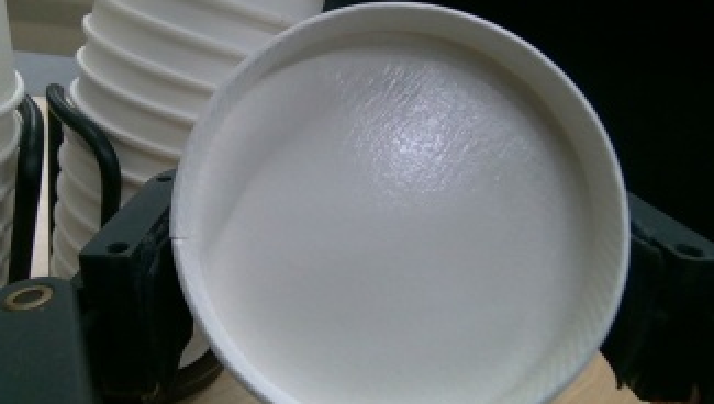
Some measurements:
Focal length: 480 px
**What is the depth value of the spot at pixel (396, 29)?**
Close to 8.8 cm.

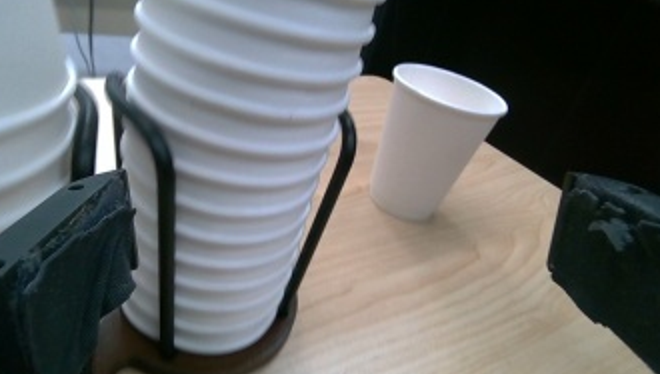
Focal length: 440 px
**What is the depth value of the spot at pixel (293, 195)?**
Close to 17.5 cm.

